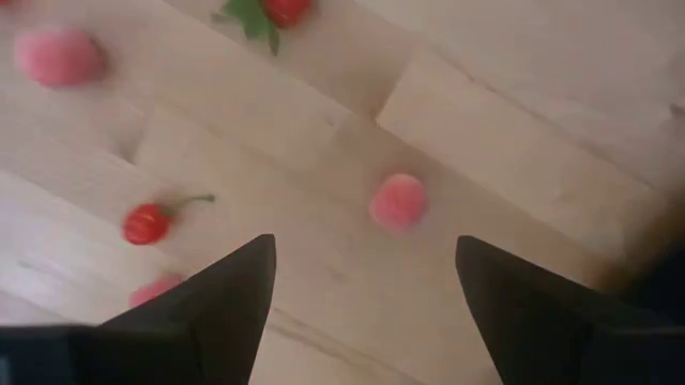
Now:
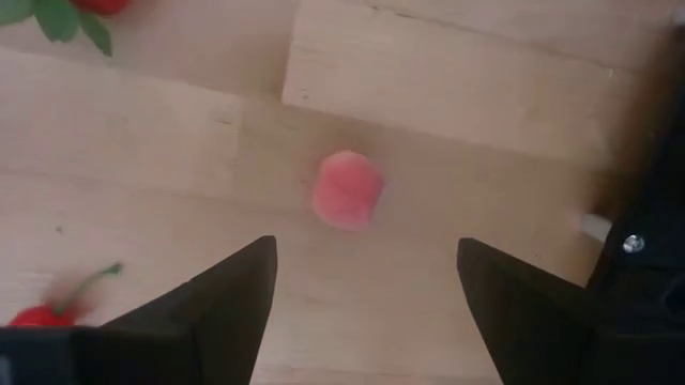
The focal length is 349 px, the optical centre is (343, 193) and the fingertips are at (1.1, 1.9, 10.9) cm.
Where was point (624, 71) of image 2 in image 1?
[660, 191]
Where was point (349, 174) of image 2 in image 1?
[405, 192]
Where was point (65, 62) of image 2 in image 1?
[245, 50]
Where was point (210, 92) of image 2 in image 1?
[326, 98]
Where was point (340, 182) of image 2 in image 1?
[396, 195]
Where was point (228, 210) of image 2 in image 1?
[303, 186]
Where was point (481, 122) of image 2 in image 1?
[521, 189]
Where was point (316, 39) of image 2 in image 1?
[417, 85]
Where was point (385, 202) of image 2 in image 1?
[424, 223]
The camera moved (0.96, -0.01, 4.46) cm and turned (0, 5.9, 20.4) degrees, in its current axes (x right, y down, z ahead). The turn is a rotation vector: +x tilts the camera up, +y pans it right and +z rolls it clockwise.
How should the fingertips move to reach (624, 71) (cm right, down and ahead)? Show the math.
Match in image 1: (660, 191)
Lens distortion: small
With the camera's turn undone = (660, 191) rotated by (0, -5.9, -20.4) degrees = (582, 96)
Parallax in x = 582 - 624 = -42 px
Pixels from centre = 582 - 343 = 239 px
Depth = (focal length · move right - pixels from centre · move ahead) / parallax = (349 · 0.96 - 239 · 4.46) / (-42) = (335.04 - 1065.94) / (-42) = -730.9 / (-42) = 17.4 cm
Right of the camera ≈ 14.2 cm
Down from the camera ≈ -6.2 cm
From the fingertips = (right, down, depth) - fingertips = (14.2, -6.2, 17.4) - (1.1, 1.9, 10.9) = (13.1, -8.1, 6.5) cm
If I closed now, would that point be between the fingertips? no
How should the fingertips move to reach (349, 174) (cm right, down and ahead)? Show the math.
Match in image 1: (405, 192)
Lens distortion: small
With the camera's turn undone = (405, 192) rotated by (0, -5.9, -20.4) degrees = (365, 177)
Parallax in x = 365 - 349 = 16 px
Pixels from centre = 365 - 343 = 22 px
Depth = (focal length · move right - pixels from centre · move ahead) / parallax = (349 · 0.96 - 22 · 4.46) / 16 = (335.04 - 98.12) / 16 = 236.92 / 16 = 14.8 cm
Right of the camera = (x - centre x) · depth / focal length = (349 - 343) · 14.8 / 349 = 0.3 cm
Down from the camera = (y - centre y) · depth / focal length = (174 - 193) · 14.8 / 349 = -0.8 cm
From the fingertips = (right, down, depth) - fingertips = (0.3, -0.8, 14.8) - (1.1, 1.9, 10.9) = (-0.8, -2.7, 3.9) cm
If I closed now, would that point be between the fingertips? no
